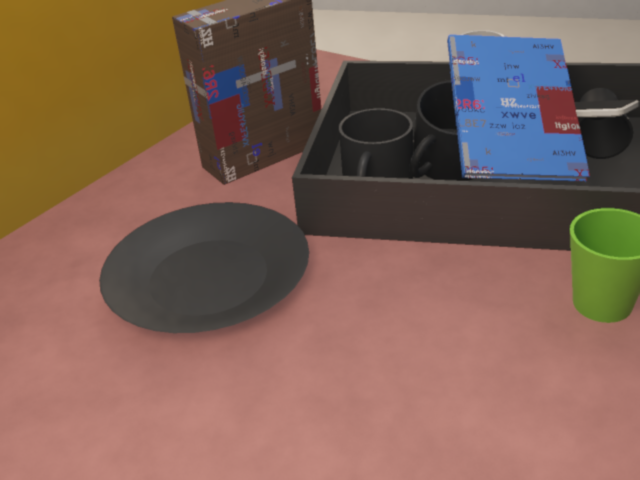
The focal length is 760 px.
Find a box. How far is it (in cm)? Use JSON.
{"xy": [249, 82], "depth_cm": 89.6}
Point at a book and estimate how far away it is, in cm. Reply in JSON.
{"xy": [515, 109], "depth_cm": 83.4}
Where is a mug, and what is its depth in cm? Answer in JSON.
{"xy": [376, 153], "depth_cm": 84.1}
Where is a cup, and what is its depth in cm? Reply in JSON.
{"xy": [604, 130], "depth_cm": 94.8}
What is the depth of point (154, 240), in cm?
83.6
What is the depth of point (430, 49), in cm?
291.1
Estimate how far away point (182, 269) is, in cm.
80.6
